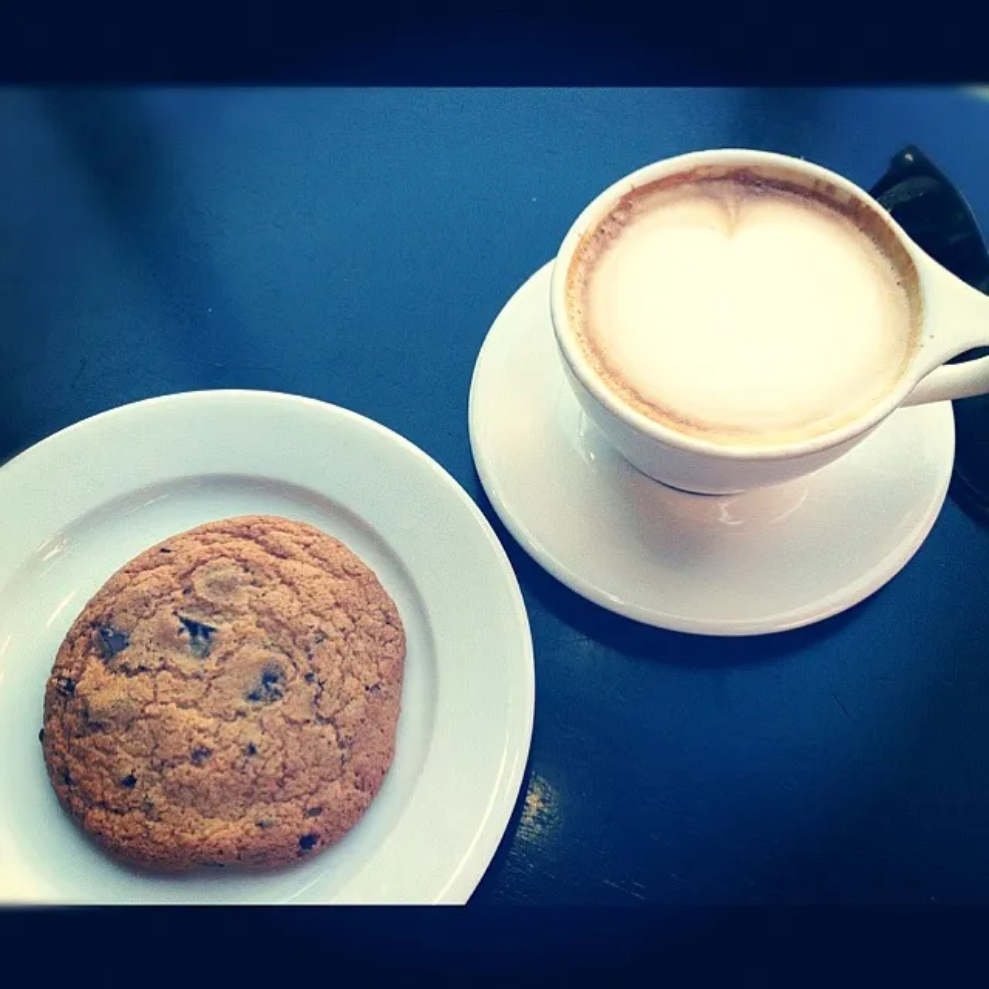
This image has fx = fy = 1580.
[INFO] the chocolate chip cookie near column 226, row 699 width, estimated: 97 millimeters
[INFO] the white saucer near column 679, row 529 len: 134 millimeters
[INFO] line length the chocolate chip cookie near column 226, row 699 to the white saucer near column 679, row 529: 141 millimeters
